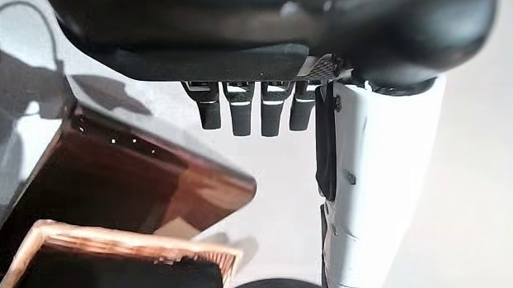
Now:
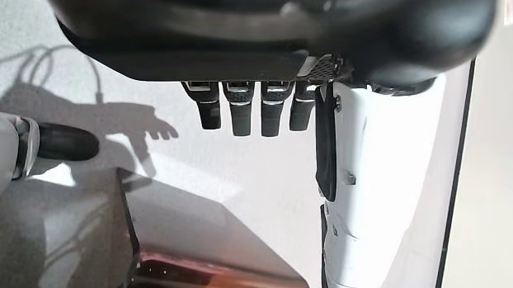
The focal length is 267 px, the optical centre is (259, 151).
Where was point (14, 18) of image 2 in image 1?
out of view
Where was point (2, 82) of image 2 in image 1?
out of view
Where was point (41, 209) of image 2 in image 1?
out of view
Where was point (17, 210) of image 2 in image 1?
out of view
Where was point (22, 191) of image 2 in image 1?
out of view
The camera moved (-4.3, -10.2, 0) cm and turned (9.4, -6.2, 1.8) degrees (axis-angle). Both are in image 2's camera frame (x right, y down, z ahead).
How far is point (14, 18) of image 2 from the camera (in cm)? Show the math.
In image 1: out of view, so can't triangulate
Estimated depth ≈ 47.7 cm
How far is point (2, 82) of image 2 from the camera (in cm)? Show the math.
In image 1: out of view, so can't triangulate
Estimated depth ≈ 47.3 cm
